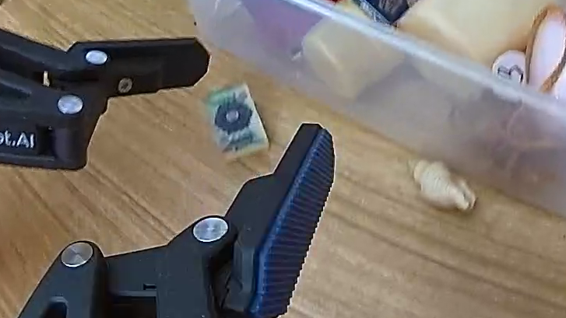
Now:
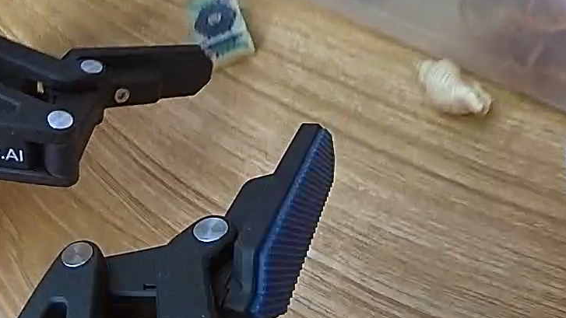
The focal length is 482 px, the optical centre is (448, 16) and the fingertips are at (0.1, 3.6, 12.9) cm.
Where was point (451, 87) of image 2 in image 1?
[442, 187]
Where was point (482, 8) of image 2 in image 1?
[468, 118]
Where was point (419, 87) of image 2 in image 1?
[414, 183]
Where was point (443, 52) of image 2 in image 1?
[434, 154]
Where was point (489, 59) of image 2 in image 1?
[474, 161]
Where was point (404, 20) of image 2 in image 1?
[400, 122]
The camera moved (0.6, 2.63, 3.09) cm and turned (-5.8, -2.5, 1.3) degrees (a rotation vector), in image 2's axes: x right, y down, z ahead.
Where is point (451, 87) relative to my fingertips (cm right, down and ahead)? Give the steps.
In image 1: (442, 187)
Lens distortion: too large to triangulate
Depth by eye ≈ 16.9 cm
Right of the camera = (x - centre x) * depth / focal length = (451 - 448) * 16.9 / 482 = 0.1 cm
Down from the camera = (y - centre y) * depth / focal length = (87 - 16) * 16.9 / 482 = 2.5 cm
From the fingertips = (right, down, depth) - fingertips = (0.1, 2.5, 16.9) - (0.1, 3.6, 12.9) = (0.0, -1.1, 4.0) cm
Between the fingers? no
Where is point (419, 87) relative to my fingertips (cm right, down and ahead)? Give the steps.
In image 1: (414, 183)
Lens distortion: too large to triangulate
Depth by eye ≈ 18.4 cm
Right of the camera = (x - centre x) * depth / focal length = (419 - 448) * 18.4 / 482 = -1.1 cm
Down from the camera = (y - centre y) * depth / focal length = (87 - 16) * 18.4 / 482 = 2.7 cm
From the fingertips = (right, down, depth) - fingertips = (-1.1, 2.7, 18.4) - (0.1, 3.6, 12.9) = (-1.2, -0.9, 5.5) cm
Between the fingers? no
